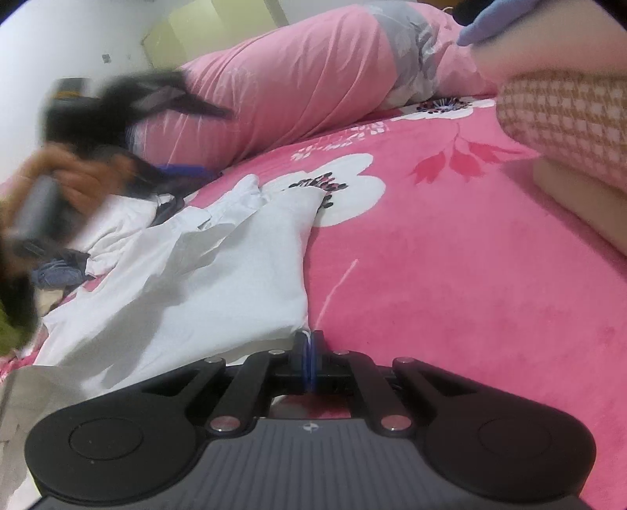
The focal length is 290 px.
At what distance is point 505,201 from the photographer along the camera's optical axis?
193 mm

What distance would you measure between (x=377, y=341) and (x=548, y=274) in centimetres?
10.7

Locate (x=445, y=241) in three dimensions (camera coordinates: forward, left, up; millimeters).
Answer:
(185, -91, 19)

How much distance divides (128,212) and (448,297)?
656 mm

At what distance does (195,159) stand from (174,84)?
428mm

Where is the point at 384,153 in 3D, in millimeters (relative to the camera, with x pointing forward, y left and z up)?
(361, -96, 153)

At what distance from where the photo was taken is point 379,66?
449 millimetres

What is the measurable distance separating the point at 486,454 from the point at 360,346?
9.9 cm

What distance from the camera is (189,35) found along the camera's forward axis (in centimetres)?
143.3

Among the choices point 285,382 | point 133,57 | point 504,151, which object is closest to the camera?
point 285,382

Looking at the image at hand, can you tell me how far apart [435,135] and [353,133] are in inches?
6.66

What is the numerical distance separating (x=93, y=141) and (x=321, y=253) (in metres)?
0.218

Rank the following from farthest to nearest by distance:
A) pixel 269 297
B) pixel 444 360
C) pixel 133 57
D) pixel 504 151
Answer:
pixel 133 57 → pixel 504 151 → pixel 269 297 → pixel 444 360

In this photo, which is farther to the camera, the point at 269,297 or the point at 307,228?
the point at 307,228

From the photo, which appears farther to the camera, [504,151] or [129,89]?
[504,151]

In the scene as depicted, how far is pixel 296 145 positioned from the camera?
53.4cm

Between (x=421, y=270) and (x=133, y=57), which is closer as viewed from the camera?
(x=421, y=270)

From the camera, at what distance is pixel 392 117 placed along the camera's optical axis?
52.1 cm

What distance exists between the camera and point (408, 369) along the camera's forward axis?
0.083m

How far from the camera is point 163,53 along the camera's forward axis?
152.6 cm

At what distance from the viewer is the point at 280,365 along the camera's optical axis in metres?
0.095

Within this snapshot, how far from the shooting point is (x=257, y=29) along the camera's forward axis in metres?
1.437

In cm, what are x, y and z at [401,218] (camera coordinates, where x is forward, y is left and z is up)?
(22.8, -7.2, 4.1)
